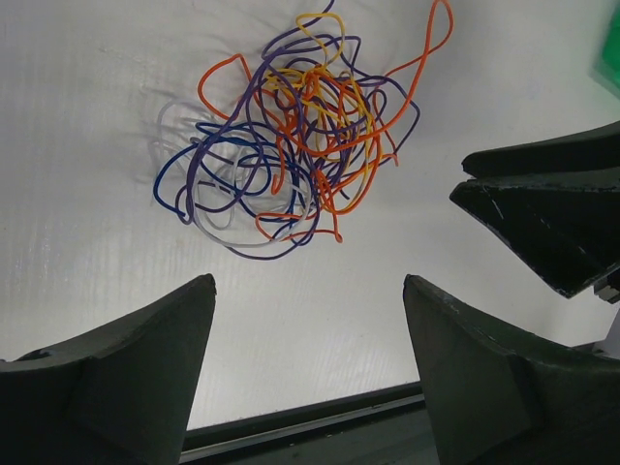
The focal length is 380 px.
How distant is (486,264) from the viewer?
398mm

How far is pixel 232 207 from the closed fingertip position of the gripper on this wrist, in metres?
0.098

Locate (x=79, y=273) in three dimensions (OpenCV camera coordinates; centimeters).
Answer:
(-12.1, 1.8, 19.5)

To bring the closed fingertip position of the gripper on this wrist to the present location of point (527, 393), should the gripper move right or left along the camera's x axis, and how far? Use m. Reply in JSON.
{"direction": "right", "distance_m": 0.039}

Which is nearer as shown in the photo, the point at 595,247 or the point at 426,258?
the point at 595,247

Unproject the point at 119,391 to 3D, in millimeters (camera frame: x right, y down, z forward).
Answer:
(-40, 32, 78)

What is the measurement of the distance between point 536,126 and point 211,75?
320 millimetres

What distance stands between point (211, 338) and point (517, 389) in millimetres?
213

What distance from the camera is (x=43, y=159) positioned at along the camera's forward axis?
172 mm

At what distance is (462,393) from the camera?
9.3 centimetres

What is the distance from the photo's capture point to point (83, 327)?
205mm

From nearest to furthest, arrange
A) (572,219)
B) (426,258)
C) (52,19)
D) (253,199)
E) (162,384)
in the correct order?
(162,384)
(52,19)
(572,219)
(253,199)
(426,258)

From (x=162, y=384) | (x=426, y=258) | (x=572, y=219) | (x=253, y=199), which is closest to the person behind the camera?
(x=162, y=384)

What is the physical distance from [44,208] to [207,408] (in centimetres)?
16.9

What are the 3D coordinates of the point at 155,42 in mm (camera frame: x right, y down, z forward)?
(-75, -94, 180)

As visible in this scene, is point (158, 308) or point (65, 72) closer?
point (158, 308)

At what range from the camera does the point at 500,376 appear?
7.4cm

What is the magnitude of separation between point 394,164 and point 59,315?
23.4 centimetres

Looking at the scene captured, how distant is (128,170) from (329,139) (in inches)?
4.65

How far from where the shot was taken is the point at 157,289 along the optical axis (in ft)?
0.721

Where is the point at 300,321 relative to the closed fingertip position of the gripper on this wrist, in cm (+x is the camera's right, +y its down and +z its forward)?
(-0.7, 4.5, 13.7)

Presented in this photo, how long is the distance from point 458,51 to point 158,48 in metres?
0.216

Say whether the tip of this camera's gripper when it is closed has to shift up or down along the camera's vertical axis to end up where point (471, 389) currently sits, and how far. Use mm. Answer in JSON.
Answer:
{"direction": "down", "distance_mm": 18}

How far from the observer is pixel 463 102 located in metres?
0.303

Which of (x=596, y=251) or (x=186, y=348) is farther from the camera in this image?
(x=596, y=251)

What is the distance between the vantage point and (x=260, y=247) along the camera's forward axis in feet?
0.809

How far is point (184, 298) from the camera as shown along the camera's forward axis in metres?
0.116
